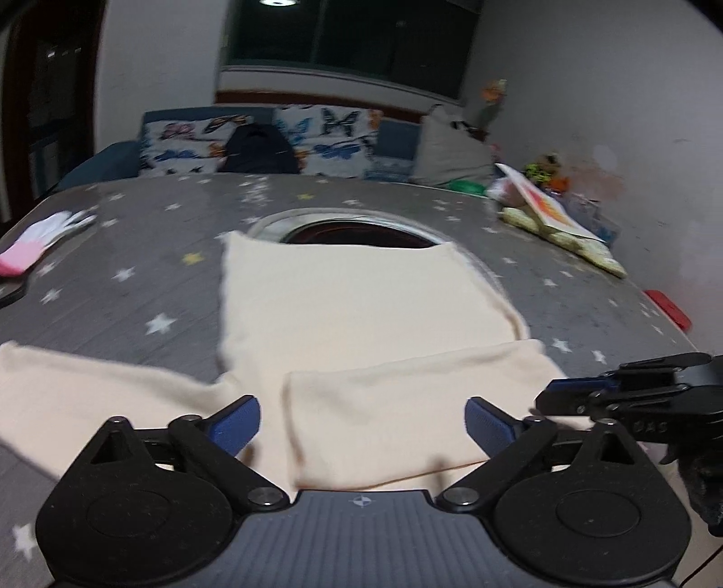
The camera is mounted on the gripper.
[INFO] the spot at pixel (230,258) depth (from camera): 29.7 cm
[INFO] the spot at pixel (424,119) depth (from camera): 182.7 cm
[INFO] the spot at pixel (257,324) depth (from camera): 24.4 cm
[INFO] the spot at pixel (491,320) depth (from camera): 31.3 cm
